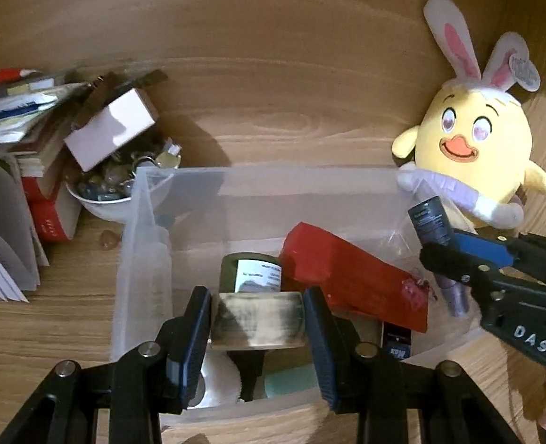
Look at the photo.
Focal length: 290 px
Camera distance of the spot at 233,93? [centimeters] 26.9 cm
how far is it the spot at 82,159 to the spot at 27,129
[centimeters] 7.1 cm
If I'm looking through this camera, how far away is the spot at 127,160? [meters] 0.214 m
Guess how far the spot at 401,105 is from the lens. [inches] 12.9 in
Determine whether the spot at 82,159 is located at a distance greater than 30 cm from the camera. no
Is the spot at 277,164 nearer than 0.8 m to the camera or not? yes
